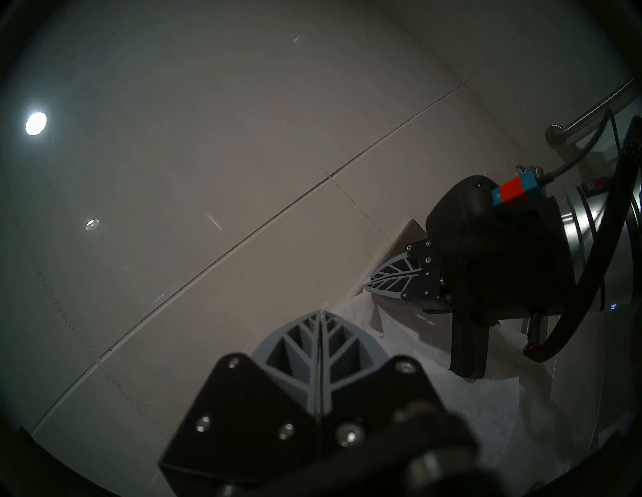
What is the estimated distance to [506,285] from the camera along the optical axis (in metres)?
0.125

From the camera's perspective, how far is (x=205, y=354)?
0.183 m

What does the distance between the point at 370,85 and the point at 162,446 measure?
0.599 metres

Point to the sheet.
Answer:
(484, 406)

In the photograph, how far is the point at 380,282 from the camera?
224 mm

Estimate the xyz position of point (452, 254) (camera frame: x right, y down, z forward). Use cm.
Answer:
(7.1, 0.3, 12.7)

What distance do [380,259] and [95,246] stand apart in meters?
0.289

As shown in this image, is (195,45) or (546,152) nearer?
(195,45)

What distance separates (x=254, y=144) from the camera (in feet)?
0.907

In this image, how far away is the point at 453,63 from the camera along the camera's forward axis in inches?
30.25

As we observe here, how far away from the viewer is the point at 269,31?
0.382 metres

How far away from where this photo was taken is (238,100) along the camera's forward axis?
0.955ft

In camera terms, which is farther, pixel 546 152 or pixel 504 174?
pixel 546 152

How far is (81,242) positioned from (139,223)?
0.051 metres

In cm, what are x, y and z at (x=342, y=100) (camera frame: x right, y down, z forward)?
(3.7, -24.8, 38.6)

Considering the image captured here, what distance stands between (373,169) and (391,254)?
13.6 centimetres

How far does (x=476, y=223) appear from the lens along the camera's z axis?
4.16 inches

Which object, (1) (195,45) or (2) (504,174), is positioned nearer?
(1) (195,45)
